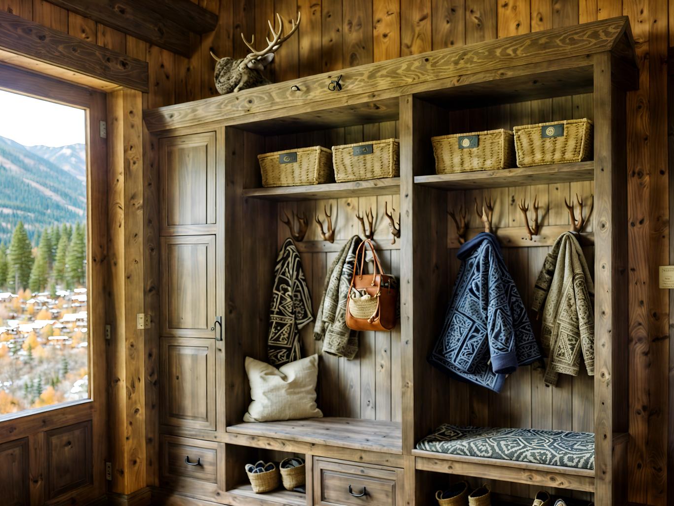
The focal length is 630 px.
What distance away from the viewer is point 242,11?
402cm

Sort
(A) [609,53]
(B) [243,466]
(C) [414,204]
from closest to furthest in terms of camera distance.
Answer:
(A) [609,53] → (C) [414,204] → (B) [243,466]

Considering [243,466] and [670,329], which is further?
[243,466]

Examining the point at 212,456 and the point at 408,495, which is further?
the point at 212,456

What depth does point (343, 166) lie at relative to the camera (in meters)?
3.29

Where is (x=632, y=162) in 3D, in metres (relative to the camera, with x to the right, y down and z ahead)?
(1.37, -0.42, 2.96)

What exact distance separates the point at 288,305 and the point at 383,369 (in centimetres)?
68

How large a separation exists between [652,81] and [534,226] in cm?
83

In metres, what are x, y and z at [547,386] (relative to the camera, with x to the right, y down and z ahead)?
(1.04, 0.66, 3.12)

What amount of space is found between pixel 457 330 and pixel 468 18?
64.1 inches

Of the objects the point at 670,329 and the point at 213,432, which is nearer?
the point at 670,329

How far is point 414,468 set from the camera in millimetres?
2985

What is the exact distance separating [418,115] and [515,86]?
1.51 ft

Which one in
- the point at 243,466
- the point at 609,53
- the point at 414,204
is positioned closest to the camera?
the point at 609,53

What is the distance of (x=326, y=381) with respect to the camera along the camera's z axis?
372cm

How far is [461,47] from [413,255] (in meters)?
0.97

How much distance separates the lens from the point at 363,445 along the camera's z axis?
310cm

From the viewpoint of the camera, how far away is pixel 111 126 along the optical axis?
3.75m

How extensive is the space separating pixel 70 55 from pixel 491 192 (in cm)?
234

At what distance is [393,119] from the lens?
3.50 meters

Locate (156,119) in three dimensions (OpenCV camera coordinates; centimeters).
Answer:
(-107, -80, 373)

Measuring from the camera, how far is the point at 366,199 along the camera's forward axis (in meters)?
3.61

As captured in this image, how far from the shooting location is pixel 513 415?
3.22 meters
